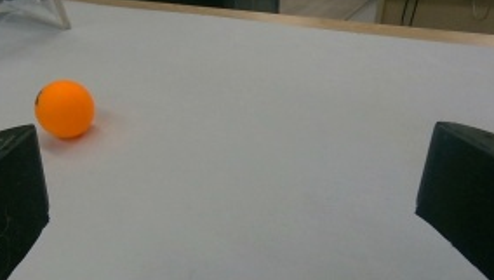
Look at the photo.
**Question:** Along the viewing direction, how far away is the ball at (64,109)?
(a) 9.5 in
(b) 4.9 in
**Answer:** (a) 9.5 in

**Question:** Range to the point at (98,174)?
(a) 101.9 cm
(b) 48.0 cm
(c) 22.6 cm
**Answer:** (c) 22.6 cm

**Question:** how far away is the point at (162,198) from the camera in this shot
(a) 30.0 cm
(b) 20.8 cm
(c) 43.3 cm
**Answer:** (b) 20.8 cm

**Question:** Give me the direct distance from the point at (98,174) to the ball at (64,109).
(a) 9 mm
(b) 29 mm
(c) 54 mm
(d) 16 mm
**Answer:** (c) 54 mm

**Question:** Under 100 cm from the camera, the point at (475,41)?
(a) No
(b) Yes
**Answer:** (b) Yes

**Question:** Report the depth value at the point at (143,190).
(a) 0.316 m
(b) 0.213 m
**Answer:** (b) 0.213 m

